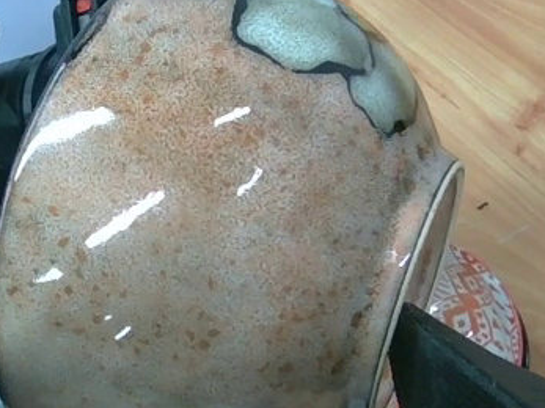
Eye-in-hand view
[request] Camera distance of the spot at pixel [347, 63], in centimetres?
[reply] approx. 12.9 centimetres
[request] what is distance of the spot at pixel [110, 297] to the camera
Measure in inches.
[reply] approx. 4.4 inches
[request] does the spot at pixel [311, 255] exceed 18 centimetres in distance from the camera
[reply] nope
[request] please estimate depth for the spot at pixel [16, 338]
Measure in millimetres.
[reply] approx. 115 millimetres
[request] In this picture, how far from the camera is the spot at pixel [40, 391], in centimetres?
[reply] approx. 11.7 centimetres
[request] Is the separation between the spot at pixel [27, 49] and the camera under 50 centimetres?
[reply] nope
